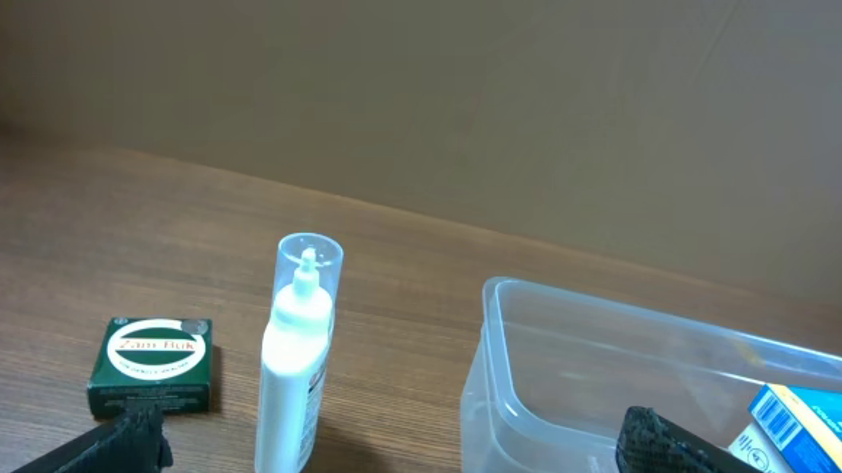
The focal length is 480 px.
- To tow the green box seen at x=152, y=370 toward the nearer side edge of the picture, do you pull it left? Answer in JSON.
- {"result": "yes"}
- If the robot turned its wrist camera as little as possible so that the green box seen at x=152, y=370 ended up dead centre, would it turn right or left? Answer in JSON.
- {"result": "left"}
